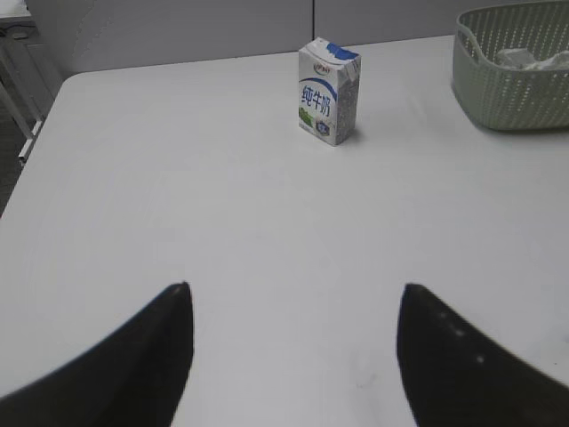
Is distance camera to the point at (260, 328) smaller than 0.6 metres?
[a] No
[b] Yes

b

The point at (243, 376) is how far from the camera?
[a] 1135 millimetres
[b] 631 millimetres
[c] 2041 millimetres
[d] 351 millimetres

d

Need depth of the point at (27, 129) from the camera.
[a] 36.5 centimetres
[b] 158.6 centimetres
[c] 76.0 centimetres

b

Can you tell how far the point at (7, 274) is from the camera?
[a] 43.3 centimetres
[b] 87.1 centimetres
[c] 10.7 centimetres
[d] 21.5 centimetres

a

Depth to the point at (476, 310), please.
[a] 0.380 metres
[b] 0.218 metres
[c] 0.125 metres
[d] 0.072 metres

a

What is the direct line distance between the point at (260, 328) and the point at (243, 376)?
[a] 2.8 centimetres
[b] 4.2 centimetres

b

